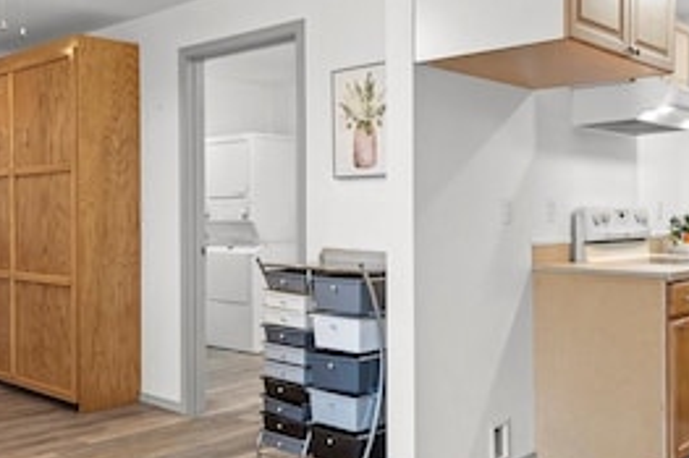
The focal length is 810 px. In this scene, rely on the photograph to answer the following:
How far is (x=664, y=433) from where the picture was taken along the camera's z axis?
133 inches

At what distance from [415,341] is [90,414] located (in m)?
2.52

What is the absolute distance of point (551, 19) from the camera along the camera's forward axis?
9.12ft

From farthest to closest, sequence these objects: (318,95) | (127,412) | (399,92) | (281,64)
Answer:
(281,64) > (127,412) > (318,95) > (399,92)

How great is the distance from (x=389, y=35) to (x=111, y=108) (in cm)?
241

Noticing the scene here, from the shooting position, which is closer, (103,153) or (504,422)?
(504,422)

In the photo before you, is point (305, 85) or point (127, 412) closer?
point (305, 85)

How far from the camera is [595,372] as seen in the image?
359 centimetres

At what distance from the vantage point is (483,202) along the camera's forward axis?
3.52m

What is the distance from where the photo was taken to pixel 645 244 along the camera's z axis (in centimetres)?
463

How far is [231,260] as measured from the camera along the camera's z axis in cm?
693

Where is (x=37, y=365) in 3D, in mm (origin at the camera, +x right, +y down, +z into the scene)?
(-1976, 876, 5222)

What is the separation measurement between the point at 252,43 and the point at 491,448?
2.45 m

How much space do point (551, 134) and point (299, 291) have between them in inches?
59.1

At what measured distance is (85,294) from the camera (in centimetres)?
488

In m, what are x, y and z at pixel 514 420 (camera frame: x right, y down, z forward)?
(0.77, 0.87, 3.68)

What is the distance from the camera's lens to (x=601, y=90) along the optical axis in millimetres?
4116

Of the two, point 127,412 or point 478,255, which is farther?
point 127,412

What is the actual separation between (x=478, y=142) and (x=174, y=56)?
87.1 inches

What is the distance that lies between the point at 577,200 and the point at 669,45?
1022mm

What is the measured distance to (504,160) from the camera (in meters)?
3.65

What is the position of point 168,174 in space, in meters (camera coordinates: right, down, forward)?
(-1.06, -0.33, 4.88)

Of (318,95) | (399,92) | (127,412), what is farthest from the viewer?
(127,412)
